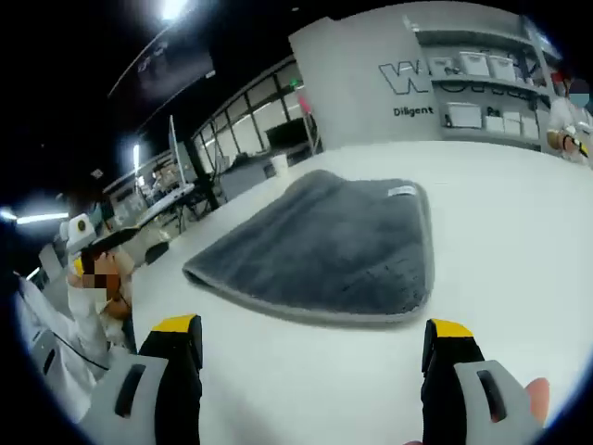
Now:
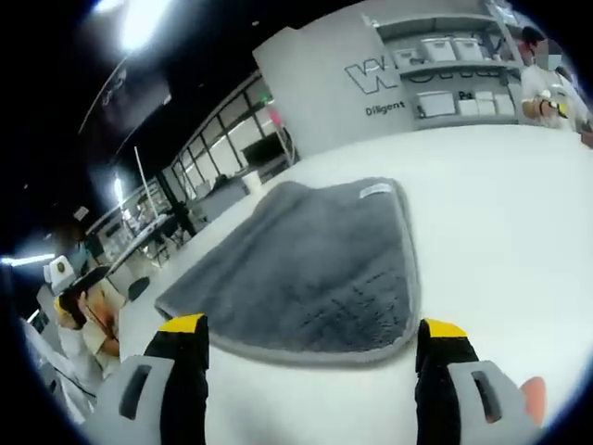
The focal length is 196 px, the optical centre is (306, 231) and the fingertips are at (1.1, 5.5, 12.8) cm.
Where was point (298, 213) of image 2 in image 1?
[332, 200]
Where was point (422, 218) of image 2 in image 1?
[441, 221]
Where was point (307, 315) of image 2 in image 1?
[344, 284]
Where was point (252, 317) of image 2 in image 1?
[291, 284]
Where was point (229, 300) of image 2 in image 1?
[269, 268]
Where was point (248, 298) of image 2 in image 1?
[287, 267]
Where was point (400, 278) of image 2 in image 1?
[420, 263]
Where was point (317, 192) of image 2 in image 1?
[349, 184]
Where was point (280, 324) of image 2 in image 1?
[322, 290]
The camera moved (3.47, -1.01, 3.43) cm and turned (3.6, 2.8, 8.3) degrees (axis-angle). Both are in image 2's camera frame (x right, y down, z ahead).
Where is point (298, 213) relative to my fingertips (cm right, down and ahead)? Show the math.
Match in image 1: (332, 200)
Lens distortion: small
With the camera's turn undone = (332, 200) rotated by (-3.6, -2.8, -8.3) degrees = (318, 210)
Shift in x = 318 - 298 = 20 px
Pixels from centre = 318 - 306 = 12 px
Depth = (focal length * move right - pixels from centre * move ahead) / shift = (196 * 3.47 - 12 * 3.43) / 20 = (680.12 - 41.16) / 20 = 638.96 / 20 = 31.9 cm
Right of the camera = (x - centre x) * depth / focal length = (298 - 306) * 31.9 / 196 = -1.3 cm
Down from the camera = (y - centre y) * depth / focal length = (213 - 231) * 31.9 / 196 = -2.9 cm
Offset = (right, down, depth) - fingertips = (-1.3, -2.9, 31.9) - (1.1, 5.5, 12.8) = (-2.4, -8.4, 19.1) cm
Would the fingertips close on that exact spot? no
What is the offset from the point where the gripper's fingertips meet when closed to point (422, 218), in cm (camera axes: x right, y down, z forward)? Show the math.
Match in image 1: (441, 221)
Lens distortion: too large to triangulate
Depth by eye: about 21.5 cm
Right of the camera: about 14.5 cm
Down from the camera: about -1.7 cm
Offset = (right, down, depth) - fingertips = (14.5, -1.7, 21.5) - (1.1, 5.5, 12.8) = (13.4, -7.2, 8.7) cm
Would the fingertips close on that exact spot? no
